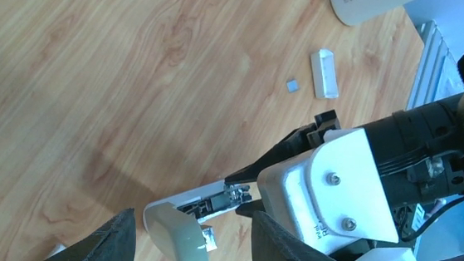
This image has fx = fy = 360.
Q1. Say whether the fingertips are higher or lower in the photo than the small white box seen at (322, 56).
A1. lower

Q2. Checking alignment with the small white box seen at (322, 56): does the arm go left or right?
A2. right

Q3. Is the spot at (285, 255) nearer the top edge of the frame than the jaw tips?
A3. no

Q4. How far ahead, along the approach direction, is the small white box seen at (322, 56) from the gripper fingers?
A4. 31.5 cm

